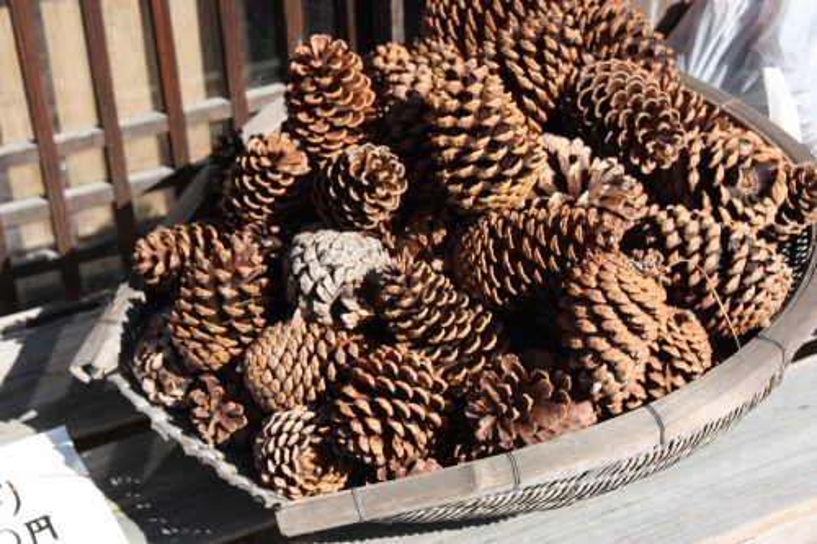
Find the distance between the pale weathered pine cone at column 332, row 275 and the camera. Roughly is fine.
Answer:
99 cm
distance from camera to pixel column 229, row 446? Roughly is fine.
Answer:
100 cm
Based on this photo, what's the distance between the pale weathered pine cone at column 332, row 275 and the large pine cone at column 716, row 268? Roughly is fine.
Answer:
26 cm
For this image, is the large pine cone at column 716, row 268 less than 50 cm away from the camera?
Answer:
no
the camera and pixel column 458, row 312 less than 200 cm apart?
Answer:
yes
